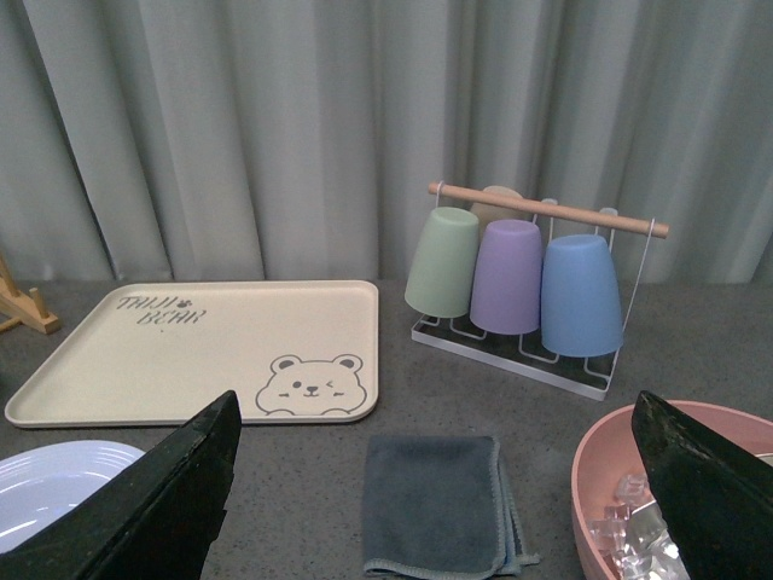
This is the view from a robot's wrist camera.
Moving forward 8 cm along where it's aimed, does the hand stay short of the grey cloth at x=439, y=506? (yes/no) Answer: Yes
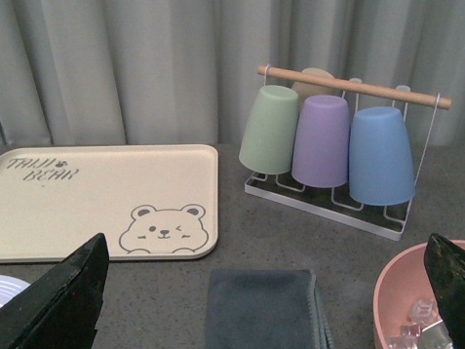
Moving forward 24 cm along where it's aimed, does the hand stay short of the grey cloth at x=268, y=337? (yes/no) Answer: No
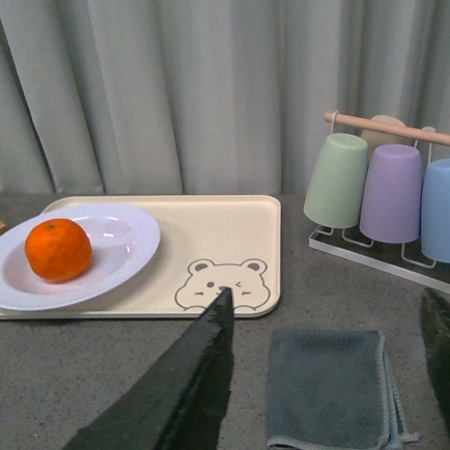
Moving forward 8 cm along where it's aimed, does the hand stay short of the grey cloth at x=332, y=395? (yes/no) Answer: Yes
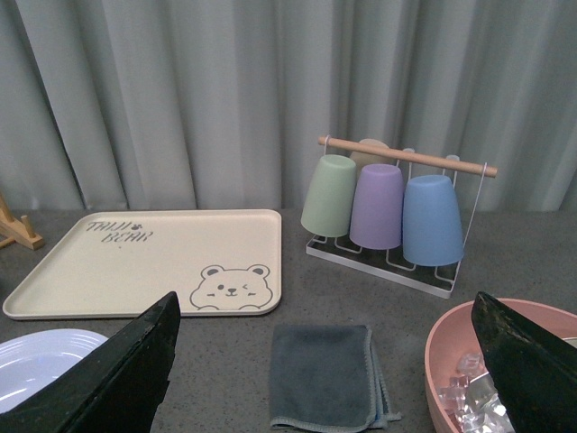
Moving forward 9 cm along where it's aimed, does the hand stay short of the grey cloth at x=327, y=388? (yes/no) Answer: Yes
